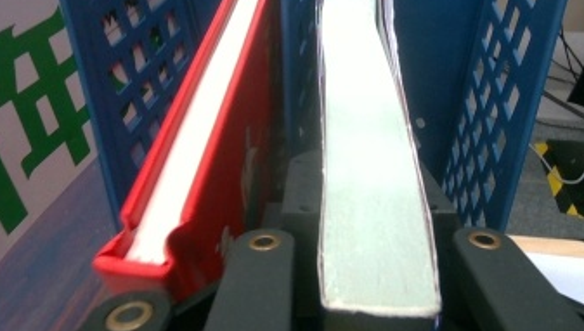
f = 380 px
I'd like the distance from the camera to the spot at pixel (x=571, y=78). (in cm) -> Approx. 159 centimetres
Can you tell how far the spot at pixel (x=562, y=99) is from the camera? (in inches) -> Approx. 59 inches
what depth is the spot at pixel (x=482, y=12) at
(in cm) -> Approx. 18 centimetres
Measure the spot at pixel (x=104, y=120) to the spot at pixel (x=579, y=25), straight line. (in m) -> Approx. 1.56 metres
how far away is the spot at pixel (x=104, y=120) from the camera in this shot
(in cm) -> Approx. 16 centimetres
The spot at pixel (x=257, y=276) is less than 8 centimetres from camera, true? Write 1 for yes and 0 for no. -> 1
